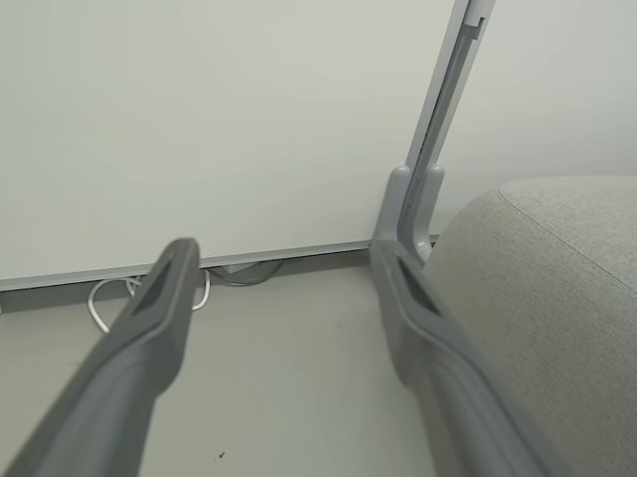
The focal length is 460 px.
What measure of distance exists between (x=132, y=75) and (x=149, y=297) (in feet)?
1.81

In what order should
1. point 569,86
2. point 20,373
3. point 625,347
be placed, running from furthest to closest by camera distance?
point 569,86, point 20,373, point 625,347

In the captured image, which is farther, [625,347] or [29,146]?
[29,146]

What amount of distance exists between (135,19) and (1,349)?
49.6 centimetres

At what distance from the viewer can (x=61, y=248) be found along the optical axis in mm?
650

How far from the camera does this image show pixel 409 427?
0.66 m

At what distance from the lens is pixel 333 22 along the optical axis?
24.66 inches

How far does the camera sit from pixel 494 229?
0.55m

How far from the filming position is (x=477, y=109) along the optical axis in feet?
2.72

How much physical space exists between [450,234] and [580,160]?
60.0cm

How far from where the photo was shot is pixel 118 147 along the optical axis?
0.60 m

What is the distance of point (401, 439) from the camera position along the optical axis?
25.16 inches

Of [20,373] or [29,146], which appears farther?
[20,373]

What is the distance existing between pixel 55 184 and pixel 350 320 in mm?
514

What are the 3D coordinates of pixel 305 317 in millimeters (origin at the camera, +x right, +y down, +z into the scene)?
(-23, 137, 807)

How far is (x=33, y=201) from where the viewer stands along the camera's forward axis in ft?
1.95

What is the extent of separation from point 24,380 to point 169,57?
1.549 feet

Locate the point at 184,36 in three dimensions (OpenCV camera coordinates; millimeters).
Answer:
(-168, -255, 557)

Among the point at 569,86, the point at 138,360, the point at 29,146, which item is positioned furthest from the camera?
the point at 569,86

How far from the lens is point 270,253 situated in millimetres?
821

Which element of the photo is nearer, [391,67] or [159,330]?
[159,330]

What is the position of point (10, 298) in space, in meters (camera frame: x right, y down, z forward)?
(-0.495, 0.097, 0.715)

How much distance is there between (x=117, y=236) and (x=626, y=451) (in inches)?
25.80
